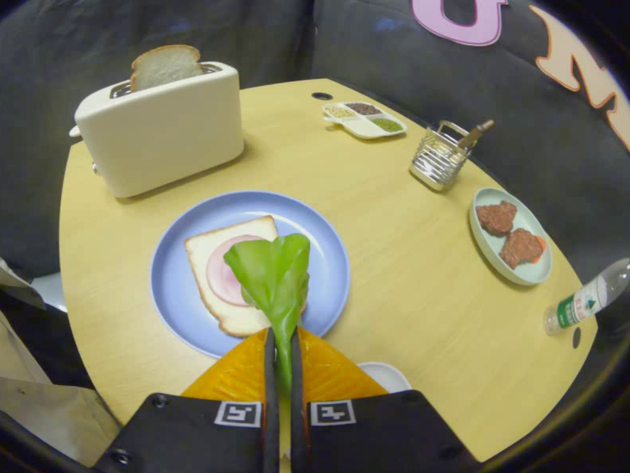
the table at <407, 286> range from camera: 29.9 centimetres
point-to-point distance pixel <351, 282>–the toaster at <162, 131>: 30.4 centimetres
3D dist the table at <407, 286> to pixel <459, 72>: 60.0 centimetres
3D dist pixel <73, 221> to pixel <439, 351>: 54.4 centimetres
the toaster at <162, 131> range from camera: 24.6 centimetres
pixel <459, 72> vs pixel <98, 210> nearer camera: pixel <98, 210>
pixel <409, 144> distance from lens: 49.2 centimetres
